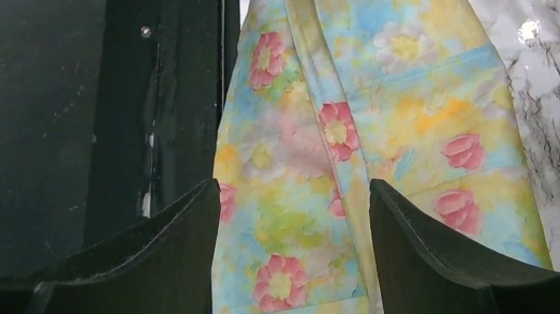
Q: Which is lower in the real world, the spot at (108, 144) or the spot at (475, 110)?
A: spot at (108, 144)
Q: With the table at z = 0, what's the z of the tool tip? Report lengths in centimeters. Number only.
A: 20.1
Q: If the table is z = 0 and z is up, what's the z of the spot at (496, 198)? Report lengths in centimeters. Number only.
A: 5.5
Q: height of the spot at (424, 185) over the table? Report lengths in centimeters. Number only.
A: 3.4
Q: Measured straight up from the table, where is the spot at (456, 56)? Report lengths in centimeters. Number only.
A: 3.8
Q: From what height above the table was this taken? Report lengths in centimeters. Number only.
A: 34.6
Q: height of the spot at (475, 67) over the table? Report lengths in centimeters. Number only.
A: 3.3
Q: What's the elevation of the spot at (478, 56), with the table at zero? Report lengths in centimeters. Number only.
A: 3.5
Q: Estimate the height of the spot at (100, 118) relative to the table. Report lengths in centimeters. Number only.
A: 0.0
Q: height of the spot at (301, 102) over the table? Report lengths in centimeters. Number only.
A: 3.7
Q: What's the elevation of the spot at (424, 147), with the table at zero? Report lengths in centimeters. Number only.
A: 2.7
